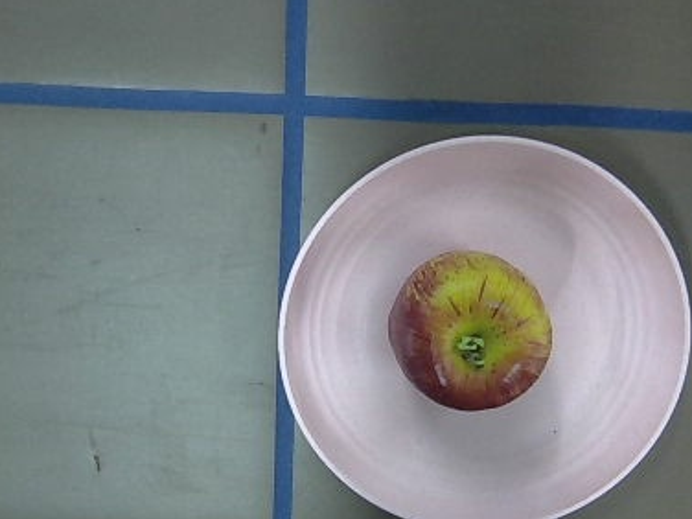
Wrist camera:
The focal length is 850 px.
Input: Estimate the camera's range to the surface at (400, 56). Give it in cm. Format: JSON
Output: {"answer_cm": 41.6}
Input: Estimate the camera's range to the surface at (2, 127). Give it in cm. Format: JSON
Output: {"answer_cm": 42.9}
Input: Estimate the camera's range to the surface at (138, 168). Give it in cm. Format: JSON
Output: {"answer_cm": 43.0}
Input: Estimate the camera's range to the surface at (8, 8). Give it in cm. Format: JSON
Output: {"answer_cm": 42.0}
Input: Estimate the camera's range to the surface at (593, 387). Give it in cm. Format: JSON
Output: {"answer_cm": 43.5}
Input: Estimate the camera's range to the surface at (126, 297). Give it in cm. Format: JSON
Output: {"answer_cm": 44.2}
Input: Work out how far the surface at (243, 127) is from the surface at (2, 127). Give it in cm. Format: JSON
Output: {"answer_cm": 12.1}
